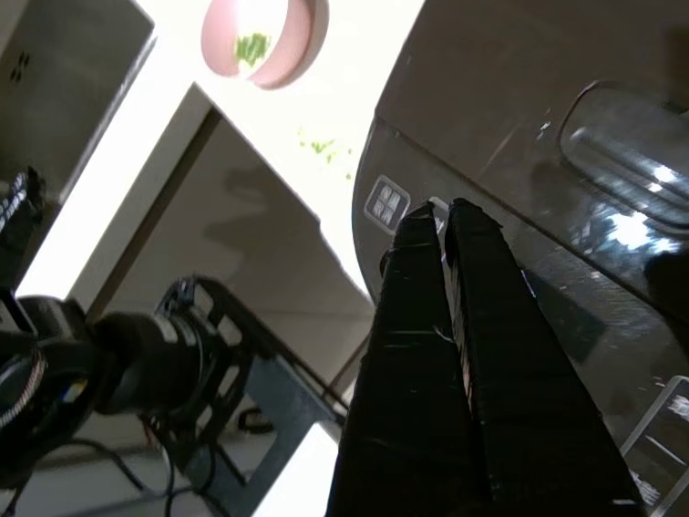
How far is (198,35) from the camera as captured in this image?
0.677 m

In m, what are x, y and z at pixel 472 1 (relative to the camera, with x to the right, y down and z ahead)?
(0.052, -0.105, 0.232)

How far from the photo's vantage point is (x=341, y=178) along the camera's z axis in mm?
514

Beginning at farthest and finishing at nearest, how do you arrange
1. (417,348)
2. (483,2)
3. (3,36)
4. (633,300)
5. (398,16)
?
(3,36) → (398,16) → (483,2) → (633,300) → (417,348)

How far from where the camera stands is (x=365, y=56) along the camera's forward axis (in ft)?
1.698

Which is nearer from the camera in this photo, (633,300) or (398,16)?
(633,300)

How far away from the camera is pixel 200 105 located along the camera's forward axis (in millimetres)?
697

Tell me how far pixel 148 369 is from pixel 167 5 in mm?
453

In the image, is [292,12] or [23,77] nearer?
[292,12]

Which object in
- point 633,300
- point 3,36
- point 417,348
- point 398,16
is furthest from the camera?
point 3,36

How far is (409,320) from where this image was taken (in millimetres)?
92

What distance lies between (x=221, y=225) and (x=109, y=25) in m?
0.482

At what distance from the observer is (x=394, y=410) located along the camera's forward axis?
0.076 m

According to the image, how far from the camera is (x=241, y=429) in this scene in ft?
1.813

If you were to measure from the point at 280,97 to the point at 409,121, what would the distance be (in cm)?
35.7

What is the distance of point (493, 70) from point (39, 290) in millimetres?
747

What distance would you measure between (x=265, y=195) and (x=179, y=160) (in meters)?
0.163

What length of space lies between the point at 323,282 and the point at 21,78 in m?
0.633

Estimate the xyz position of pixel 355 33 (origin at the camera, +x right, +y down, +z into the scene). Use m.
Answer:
(0.010, -0.206, 0.530)

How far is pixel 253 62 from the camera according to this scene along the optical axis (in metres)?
0.607

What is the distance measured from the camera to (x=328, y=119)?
0.535 metres

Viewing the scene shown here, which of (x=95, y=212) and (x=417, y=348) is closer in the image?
(x=417, y=348)

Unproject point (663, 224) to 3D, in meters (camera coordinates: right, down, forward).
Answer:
(0.103, -0.011, 0.179)
